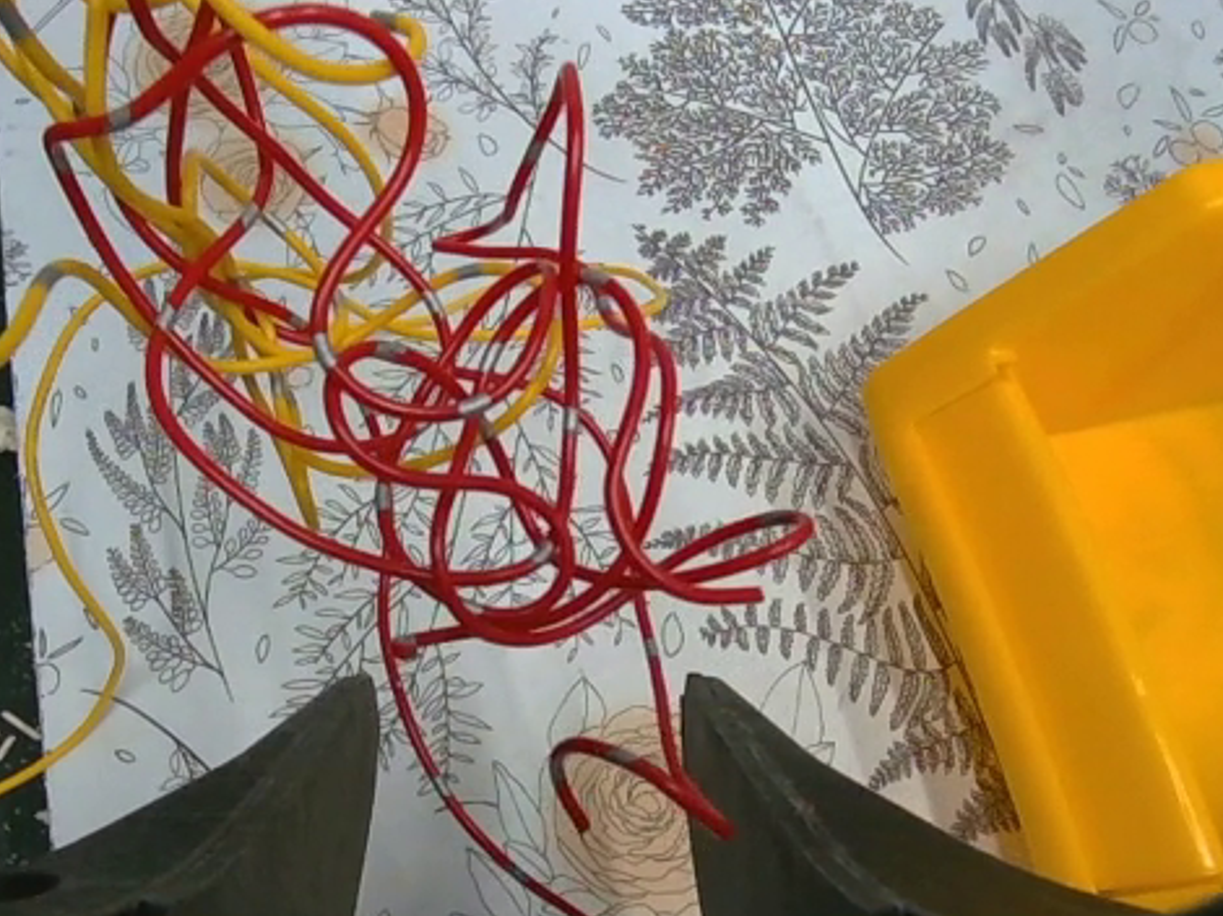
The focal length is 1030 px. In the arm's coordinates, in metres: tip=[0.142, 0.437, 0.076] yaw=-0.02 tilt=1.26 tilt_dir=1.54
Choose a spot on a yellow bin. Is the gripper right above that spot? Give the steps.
Yellow bin: pixel (1122, 443)
Spot straight below the gripper: (518, 777)
Offset right in the picture ≈ 0.137 m
Offset up in the picture ≈ 0.075 m
Picture right, in the arm's axes = (cos(yaw), sin(yaw)) = (cos(-0.02), sin(-0.02)) = (1.000, -0.020)
Picture up, in the arm's axes = (-sin(yaw), cos(yaw)) = (0.020, 1.000)
Move = offset right × picture right + offset up × picture up = 0.137 × (1.000, -0.020) + 0.075 × (0.020, 1.000) = (0.139, 0.072) m
New position = tip + move = (0.142, 0.437) + (0.139, 0.072) = (0.281, 0.509) m
Length of the move = √(0.139² + 0.072²) = 0.157 m
Lined up (within 0.02 m)? 0.157 ≥ 0.02, so no
